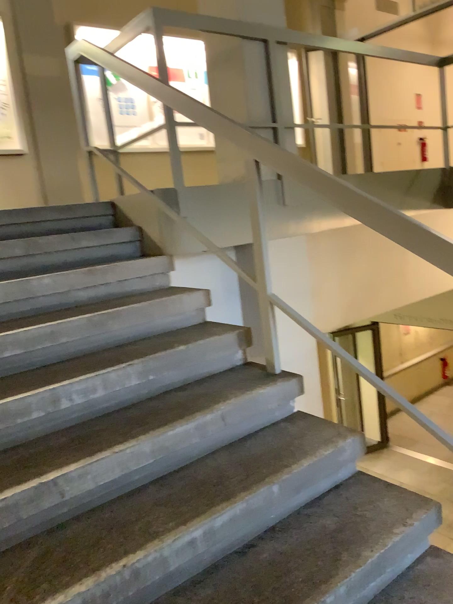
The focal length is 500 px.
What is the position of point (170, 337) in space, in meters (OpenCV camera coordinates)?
(-0.24, 0.18, 2.20)

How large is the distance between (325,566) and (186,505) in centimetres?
42

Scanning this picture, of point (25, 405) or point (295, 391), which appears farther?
point (295, 391)

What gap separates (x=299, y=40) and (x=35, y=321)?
2356 millimetres

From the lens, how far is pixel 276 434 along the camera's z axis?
1.87 m

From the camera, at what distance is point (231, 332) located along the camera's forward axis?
7.19ft

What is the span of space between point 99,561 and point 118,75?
7.25ft

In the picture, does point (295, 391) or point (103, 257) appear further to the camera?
point (103, 257)

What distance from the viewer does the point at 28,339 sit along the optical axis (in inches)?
75.5

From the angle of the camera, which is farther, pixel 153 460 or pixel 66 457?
pixel 153 460

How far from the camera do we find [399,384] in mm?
4145

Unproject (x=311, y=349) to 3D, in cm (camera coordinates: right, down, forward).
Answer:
(55, 35, 323)

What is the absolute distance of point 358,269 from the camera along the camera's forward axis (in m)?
4.24

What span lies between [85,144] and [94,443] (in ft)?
6.66

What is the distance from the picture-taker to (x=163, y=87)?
93.7 inches

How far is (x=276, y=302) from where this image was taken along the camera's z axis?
180 centimetres

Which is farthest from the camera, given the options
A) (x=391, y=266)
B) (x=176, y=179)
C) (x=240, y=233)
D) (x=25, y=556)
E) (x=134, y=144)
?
(x=391, y=266)

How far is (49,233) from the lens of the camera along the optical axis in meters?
2.70

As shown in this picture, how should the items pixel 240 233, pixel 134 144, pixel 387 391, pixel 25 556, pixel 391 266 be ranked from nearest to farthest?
pixel 25 556
pixel 387 391
pixel 240 233
pixel 134 144
pixel 391 266

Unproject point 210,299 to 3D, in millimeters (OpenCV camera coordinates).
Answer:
(-103, 28, 3340)

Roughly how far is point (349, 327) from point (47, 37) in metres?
2.94

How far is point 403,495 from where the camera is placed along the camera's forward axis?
168 cm

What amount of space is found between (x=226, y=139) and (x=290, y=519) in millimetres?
1411
